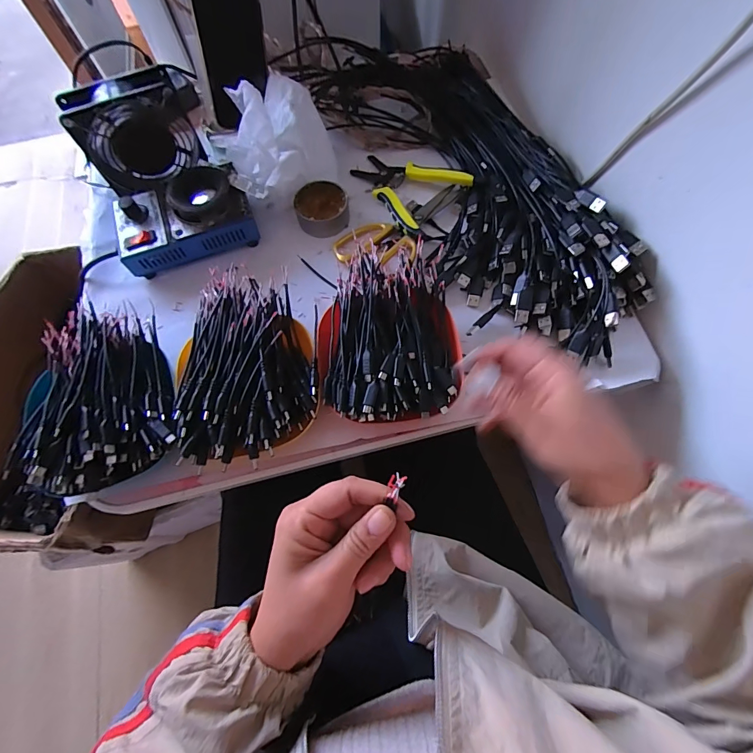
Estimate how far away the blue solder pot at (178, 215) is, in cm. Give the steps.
Endpoints: (117, 248), (250, 207)
Real size ≈ 16.3 cm
Size in the image = √((250 − 117)² + (248 − 207)²) = 139 px
Focal length ≈ 390 px
Distance = focal length × real size / size in the image = 390 × 16.3 / 139 = 45.7 cm
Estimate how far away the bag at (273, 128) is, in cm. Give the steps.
Endpoints: (246, 80), (285, 198)
Real size ≈ 15.4 cm
Size in the image = √((285 − 246)² + (198 − 80)²) = 124 px
Distance = focal length × real size / size in the image = 390 × 15.4 / 124 = 48.4 cm
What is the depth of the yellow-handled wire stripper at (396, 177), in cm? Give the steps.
Endpoints: (356, 169), (416, 235)
Real size ≈ 11.2 cm
Size in the image = √((416 − 356)² + (235 − 169)²) = 89 px
Distance = focal length × real size / size in the image = 390 × 11.2 / 89 = 49.1 cm
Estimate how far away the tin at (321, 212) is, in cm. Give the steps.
Endpoints: (321, 180), (321, 238)
Real size ≈ 7.1 cm
Size in the image = 238 − 180 = 58 px
Distance = focal length × real size / size in the image = 390 × 7.1 / 58 = 47.7 cm
